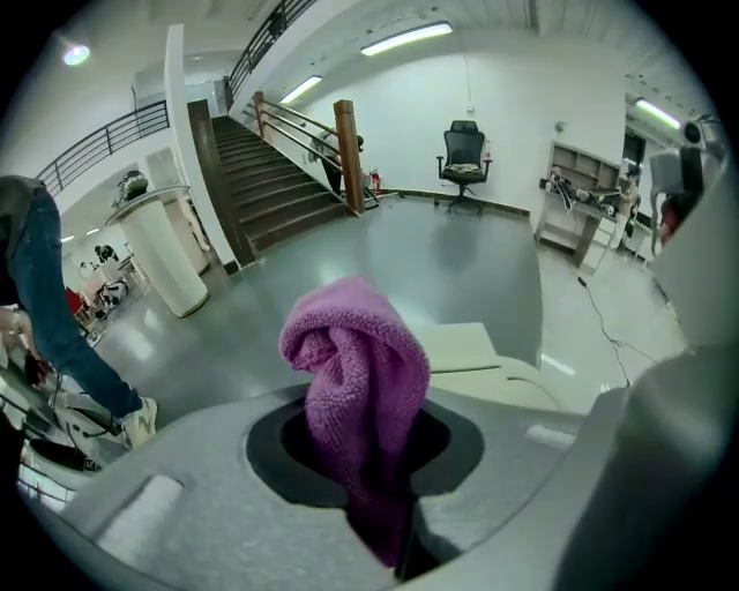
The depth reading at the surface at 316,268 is 107 centimetres.
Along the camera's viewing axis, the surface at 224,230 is 102 centimetres out.
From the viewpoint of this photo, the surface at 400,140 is 214 centimetres away.
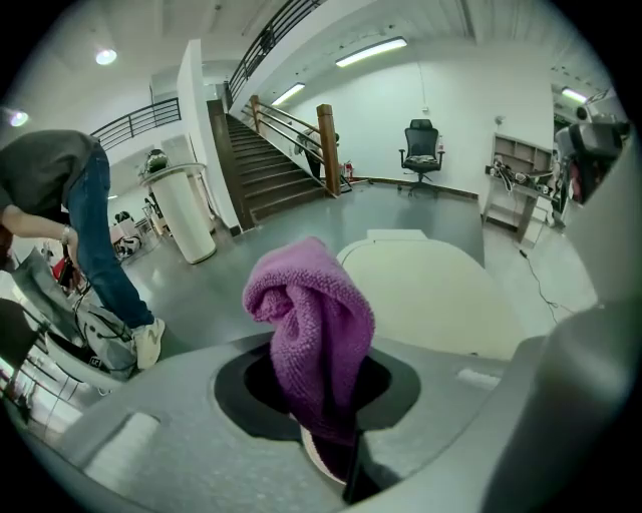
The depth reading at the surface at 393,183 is 250 centimetres.
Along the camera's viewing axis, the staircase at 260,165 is 213 centimetres out.
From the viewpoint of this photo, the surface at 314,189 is 212 centimetres away.
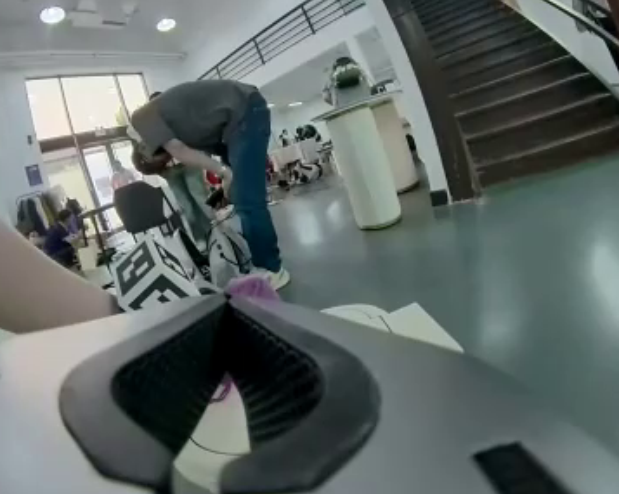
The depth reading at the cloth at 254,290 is 37 centimetres.
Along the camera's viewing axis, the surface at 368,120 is 141 centimetres out.
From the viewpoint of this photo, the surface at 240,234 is 136 centimetres away.
